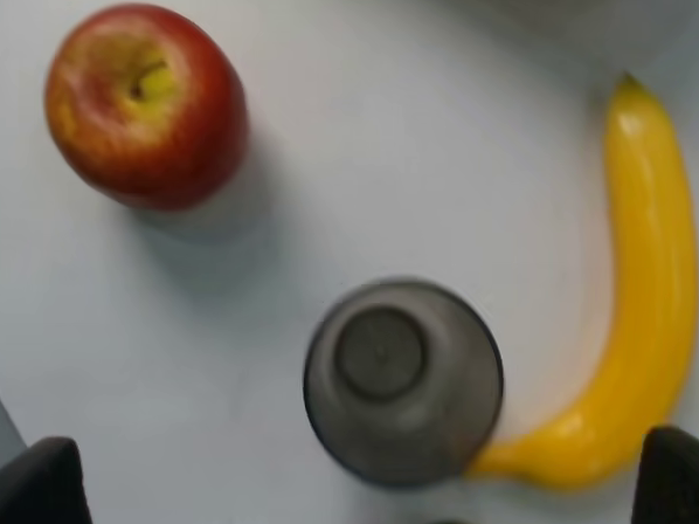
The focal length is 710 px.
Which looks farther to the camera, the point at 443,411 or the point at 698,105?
the point at 698,105

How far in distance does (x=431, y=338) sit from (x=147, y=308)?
152 millimetres

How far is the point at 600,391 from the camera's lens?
1.029ft

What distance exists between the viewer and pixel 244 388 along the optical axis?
0.34m

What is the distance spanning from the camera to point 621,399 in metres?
0.31

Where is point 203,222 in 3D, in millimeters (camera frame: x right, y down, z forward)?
(-69, -19, 337)

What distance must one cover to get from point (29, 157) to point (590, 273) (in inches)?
10.66

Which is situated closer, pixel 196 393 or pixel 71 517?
pixel 71 517

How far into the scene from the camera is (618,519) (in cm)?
35.1

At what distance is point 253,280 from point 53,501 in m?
0.23

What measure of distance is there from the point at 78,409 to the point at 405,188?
0.19 m

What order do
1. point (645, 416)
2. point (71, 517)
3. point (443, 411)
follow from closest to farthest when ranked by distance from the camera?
point (71, 517), point (443, 411), point (645, 416)

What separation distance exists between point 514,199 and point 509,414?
0.10 meters

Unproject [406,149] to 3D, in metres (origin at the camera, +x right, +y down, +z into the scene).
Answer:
(0.027, -0.054, 0.340)

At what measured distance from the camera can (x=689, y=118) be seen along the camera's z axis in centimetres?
35.0

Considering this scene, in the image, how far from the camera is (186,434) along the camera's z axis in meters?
0.34

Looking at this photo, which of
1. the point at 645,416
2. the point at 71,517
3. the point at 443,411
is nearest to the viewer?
the point at 71,517

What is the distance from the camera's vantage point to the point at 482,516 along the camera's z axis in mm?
348

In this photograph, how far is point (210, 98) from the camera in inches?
10.81

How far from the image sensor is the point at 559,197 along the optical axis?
13.60 inches

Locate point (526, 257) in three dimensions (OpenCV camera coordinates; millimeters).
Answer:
(86, -2, 346)

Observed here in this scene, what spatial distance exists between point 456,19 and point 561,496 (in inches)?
9.29

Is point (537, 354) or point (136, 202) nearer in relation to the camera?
point (136, 202)
